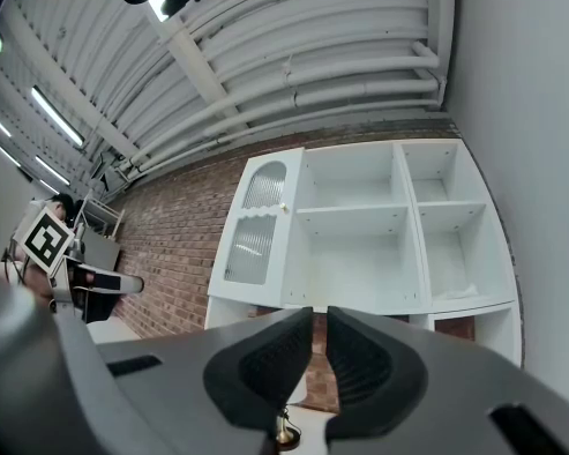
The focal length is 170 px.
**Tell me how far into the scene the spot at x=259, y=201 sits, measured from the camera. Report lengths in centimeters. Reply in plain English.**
From where the picture was taken, the spot at x=259, y=201 is about 71.0 cm away.

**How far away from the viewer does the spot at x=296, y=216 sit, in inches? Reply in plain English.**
The z-distance from the camera to the spot at x=296, y=216 is 24.9 in.

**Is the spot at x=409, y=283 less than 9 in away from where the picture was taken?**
no

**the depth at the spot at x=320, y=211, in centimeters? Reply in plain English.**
Relative to the camera, the spot at x=320, y=211 sits at a depth of 59.2 cm.

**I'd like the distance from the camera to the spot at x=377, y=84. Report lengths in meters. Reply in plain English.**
From where the picture was taken, the spot at x=377, y=84 is about 0.819 m away.

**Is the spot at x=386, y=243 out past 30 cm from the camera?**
yes

